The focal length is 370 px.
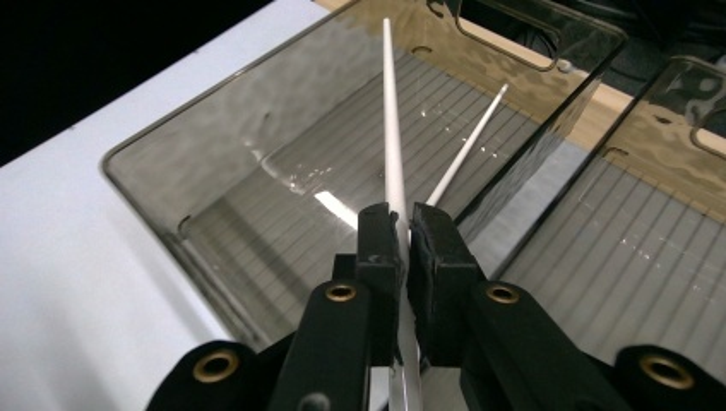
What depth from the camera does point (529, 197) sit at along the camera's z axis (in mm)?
246

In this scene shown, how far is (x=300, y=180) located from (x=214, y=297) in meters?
0.124

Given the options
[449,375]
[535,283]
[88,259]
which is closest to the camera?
[449,375]

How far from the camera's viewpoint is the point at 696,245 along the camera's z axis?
0.223m

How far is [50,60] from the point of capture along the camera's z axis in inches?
12.72

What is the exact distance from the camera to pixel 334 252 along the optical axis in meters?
0.236

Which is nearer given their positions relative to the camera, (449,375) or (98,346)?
(449,375)

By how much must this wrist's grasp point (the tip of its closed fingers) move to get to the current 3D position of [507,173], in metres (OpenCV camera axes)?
(0.059, -0.021, 0.062)

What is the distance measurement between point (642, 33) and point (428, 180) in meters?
1.429

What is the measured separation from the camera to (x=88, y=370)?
0.213 m

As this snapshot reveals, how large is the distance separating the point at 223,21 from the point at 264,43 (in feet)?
0.282

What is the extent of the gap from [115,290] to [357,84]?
0.742ft

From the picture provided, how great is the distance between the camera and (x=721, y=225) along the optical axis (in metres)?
0.229

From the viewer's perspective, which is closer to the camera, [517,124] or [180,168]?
[180,168]

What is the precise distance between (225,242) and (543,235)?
0.673 ft

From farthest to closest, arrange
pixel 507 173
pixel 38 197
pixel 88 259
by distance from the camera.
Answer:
1. pixel 38 197
2. pixel 88 259
3. pixel 507 173

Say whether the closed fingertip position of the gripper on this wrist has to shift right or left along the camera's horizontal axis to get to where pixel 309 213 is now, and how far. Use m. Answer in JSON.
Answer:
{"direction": "left", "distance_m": 0.045}

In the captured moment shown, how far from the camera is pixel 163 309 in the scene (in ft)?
0.747

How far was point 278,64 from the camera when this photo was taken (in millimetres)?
235

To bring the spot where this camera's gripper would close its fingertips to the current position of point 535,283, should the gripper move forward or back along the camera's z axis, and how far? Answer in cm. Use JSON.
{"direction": "forward", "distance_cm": 10.6}

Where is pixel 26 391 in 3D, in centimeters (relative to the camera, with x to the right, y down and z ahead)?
(-19.0, 10.5, 21.0)

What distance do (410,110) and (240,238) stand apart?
159mm

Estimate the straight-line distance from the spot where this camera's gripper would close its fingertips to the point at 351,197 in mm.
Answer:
144

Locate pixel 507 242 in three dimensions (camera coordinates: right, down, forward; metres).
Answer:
(0.090, 0.023, 0.231)

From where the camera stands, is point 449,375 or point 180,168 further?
point 180,168

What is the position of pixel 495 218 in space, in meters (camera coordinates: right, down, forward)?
(0.086, 0.008, 0.240)

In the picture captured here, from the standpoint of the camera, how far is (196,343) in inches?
8.49
